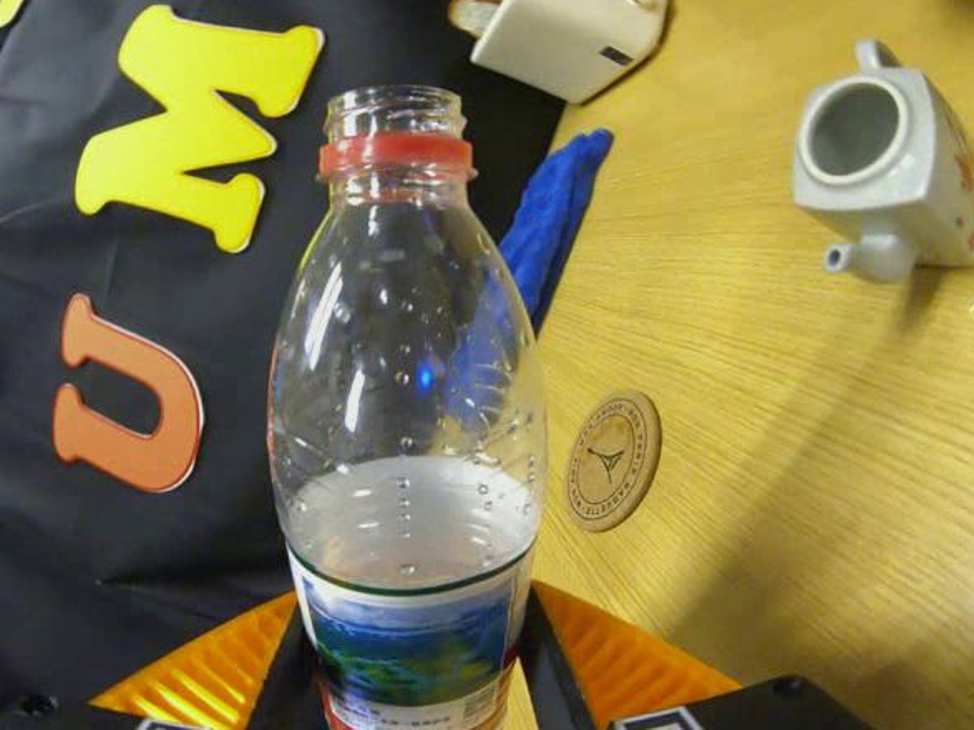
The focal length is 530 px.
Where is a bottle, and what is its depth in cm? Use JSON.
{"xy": [404, 369], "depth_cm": 8.8}
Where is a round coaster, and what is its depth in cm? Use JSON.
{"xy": [618, 435], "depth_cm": 33.0}
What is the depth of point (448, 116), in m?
0.091
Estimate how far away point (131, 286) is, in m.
0.618
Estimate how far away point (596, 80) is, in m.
0.421
